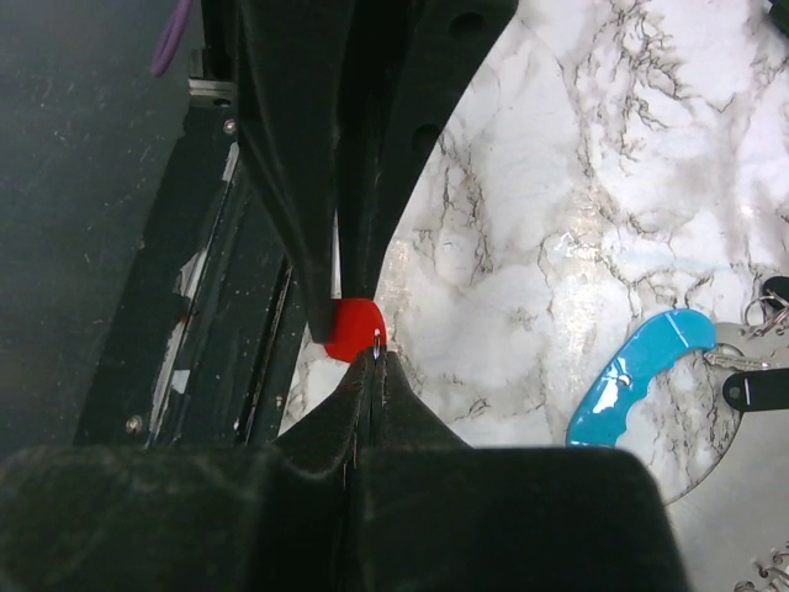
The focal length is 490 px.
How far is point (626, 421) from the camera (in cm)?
27.4
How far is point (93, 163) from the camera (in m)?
0.41
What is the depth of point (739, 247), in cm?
28.9
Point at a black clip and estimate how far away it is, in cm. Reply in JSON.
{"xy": [758, 389], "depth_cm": 25.9}
